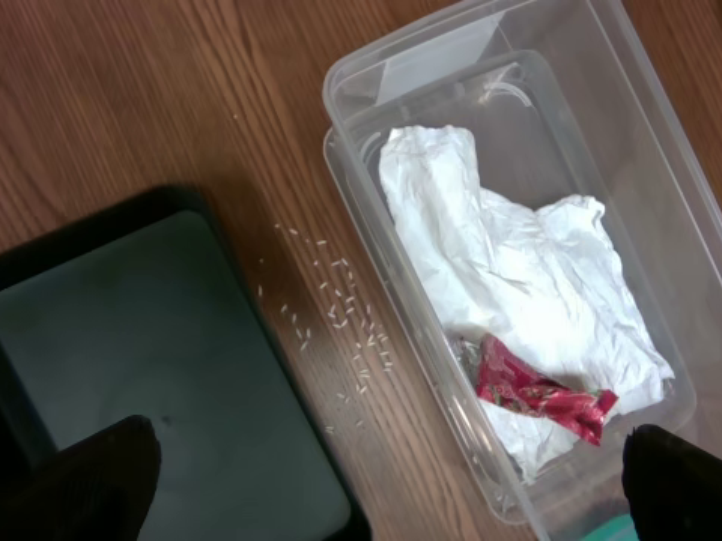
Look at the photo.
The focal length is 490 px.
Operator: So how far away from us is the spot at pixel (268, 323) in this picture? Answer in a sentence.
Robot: The spot at pixel (268, 323) appears at a camera distance of 35.0 centimeters.
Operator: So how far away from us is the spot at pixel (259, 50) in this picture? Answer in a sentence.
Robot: The spot at pixel (259, 50) appears at a camera distance of 35.9 centimeters.
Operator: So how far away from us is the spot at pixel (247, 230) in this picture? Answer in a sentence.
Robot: The spot at pixel (247, 230) appears at a camera distance of 35.2 centimeters.
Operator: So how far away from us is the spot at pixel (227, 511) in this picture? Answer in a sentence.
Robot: The spot at pixel (227, 511) appears at a camera distance of 33.9 centimeters.
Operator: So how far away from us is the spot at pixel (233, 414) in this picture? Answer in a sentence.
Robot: The spot at pixel (233, 414) appears at a camera distance of 34.3 centimeters.
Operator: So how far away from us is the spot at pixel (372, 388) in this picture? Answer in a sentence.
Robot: The spot at pixel (372, 388) appears at a camera distance of 35.5 centimeters.
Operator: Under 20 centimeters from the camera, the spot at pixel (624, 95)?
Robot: no
